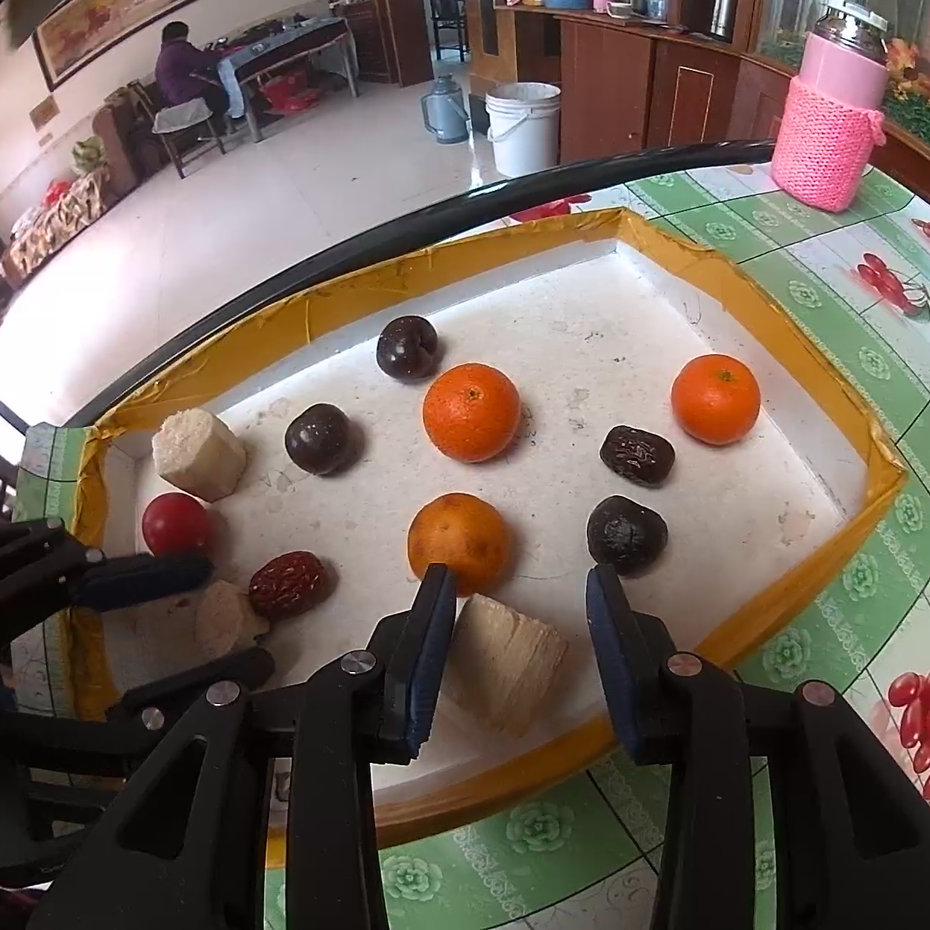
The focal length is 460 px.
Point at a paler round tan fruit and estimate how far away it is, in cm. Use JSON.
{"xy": [459, 531], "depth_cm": 13.0}
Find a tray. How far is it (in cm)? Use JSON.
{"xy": [591, 309], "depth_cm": 20.7}
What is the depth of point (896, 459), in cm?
11.5
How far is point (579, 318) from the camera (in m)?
0.204
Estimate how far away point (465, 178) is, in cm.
162.9
